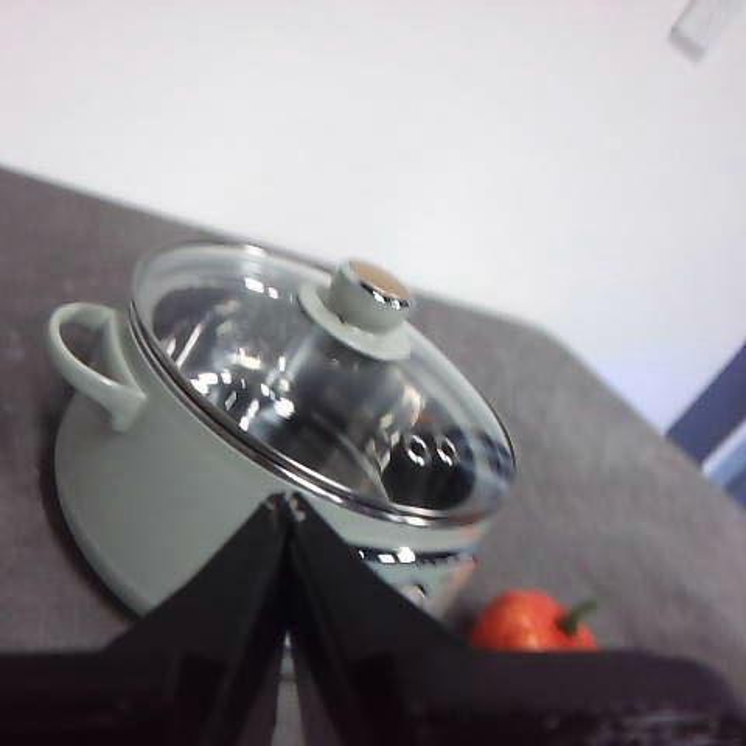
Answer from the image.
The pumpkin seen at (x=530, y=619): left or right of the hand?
right
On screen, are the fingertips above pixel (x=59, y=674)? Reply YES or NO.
YES
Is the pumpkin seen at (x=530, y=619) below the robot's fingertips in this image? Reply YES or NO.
YES
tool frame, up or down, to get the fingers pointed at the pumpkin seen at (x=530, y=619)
down
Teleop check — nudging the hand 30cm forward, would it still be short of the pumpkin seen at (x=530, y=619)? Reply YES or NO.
NO
